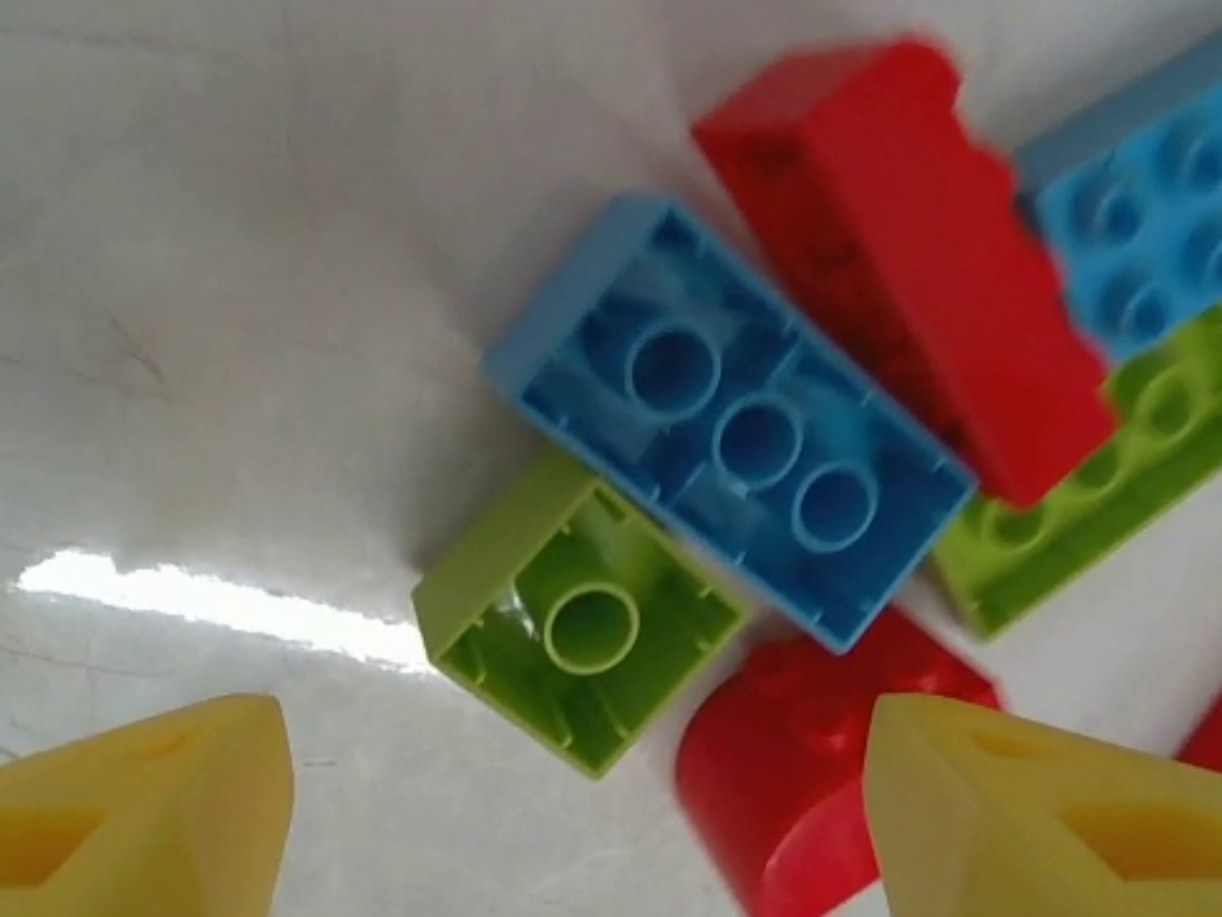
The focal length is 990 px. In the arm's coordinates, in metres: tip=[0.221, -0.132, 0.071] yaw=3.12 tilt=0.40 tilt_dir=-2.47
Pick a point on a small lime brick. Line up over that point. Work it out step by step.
Small lime brick: at (580, 636)
Going straight down, the gripper lands at: (490, 597)
Error right in the picture ≈ 0.013 m
Error up in the picture ≈ -0.009 m
Picture right, in the arm's axes = (cos(yaw), sin(yaw)) = (cos(3.12), sin(3.12)) = (-1.000, 0.022)
Picture up, in the arm's axes = (-sin(yaw), cos(yaw)) = (-0.022, -1.000)
Move = error right × picture right + error up × picture up = 0.013 × (-1.000, 0.022) + (-0.009) × (-0.022, -1.000) = (-0.013, 0.009) m
Target = tip + move = (0.221, -0.132) + (-0.013, 0.009) = (0.208, -0.123) m
Length of the move = √((-0.013)² + 0.009²) = 0.016 m
Already lined up (within 0.02 m)? 0.016 < 0.02, so yes
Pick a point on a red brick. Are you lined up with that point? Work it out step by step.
Red brick: at (913, 258)
Going straight down, the gripper lands at: (490, 597)
Error right in the picture ≈ 0.051 m
Error up in the picture ≈ 0.042 m
Picture right, in the arm's axes = (cos(yaw), sin(yaw)) = (cos(3.12), sin(3.12)) = (-1.000, 0.022)
Picture up, in the arm's axes = (-sin(yaw), cos(yaw)) = (-0.022, -1.000)
Move = error right × picture right + error up × picture up = 0.051 × (-1.000, 0.022) + 0.042 × (-0.022, -1.000) = (-0.052, -0.041) m
Target = tip + move = (0.221, -0.132) + (-0.052, -0.041) = (0.169, -0.173) m
Length of the move = √((-0.052)² + (-0.041)²) = 0.066 m
Lined up (within 0.02 m)? 0.066 ≥ 0.02, so no
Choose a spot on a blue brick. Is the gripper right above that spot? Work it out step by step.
Blue brick: at (736, 427)
Going straight down, the gripper lands at: (490, 597)
Error right in the picture ≈ 0.035 m
Error up in the picture ≈ 0.020 m
Picture right, in the arm's axes = (cos(yaw), sin(yaw)) = (cos(3.12), sin(3.12)) = (-1.000, 0.022)
Picture up, in the arm's axes = (-sin(yaw), cos(yaw)) = (-0.022, -1.000)
Move = error right × picture right + error up × picture up = 0.035 × (-1.000, 0.022) + 0.020 × (-0.022, -1.000) = (-0.035, -0.019) m
Target = tip + move = (0.221, -0.132) + (-0.035, -0.019) = (0.186, -0.151) m
Length of the move = √((-0.035)² + (-0.019)²) = 0.040 m
Lined up (within 0.02 m)? 0.040 ≥ 0.02, so no
